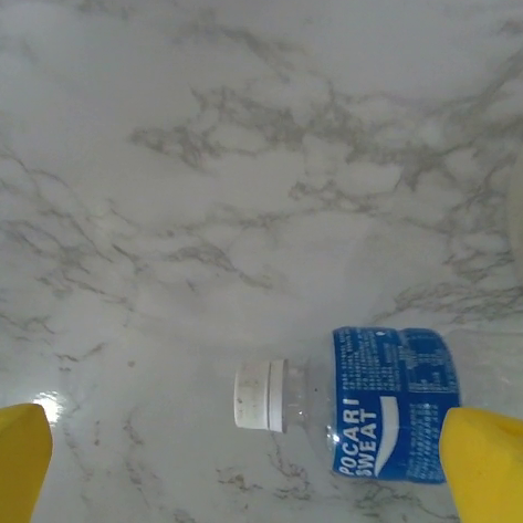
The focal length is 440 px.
Operator: To slide the white cap seen at [259, 379] until it touches the bottle seen at [372, 401], which way, right or left, must the white cap seen at [259, 379] be pushed as seen in the image?
Robot: right
Operator: From the camera's view, which side of the bottle seen at [372, 401] should you push, left or right, to slide it toward the white cap seen at [259, 379]?
Robot: right
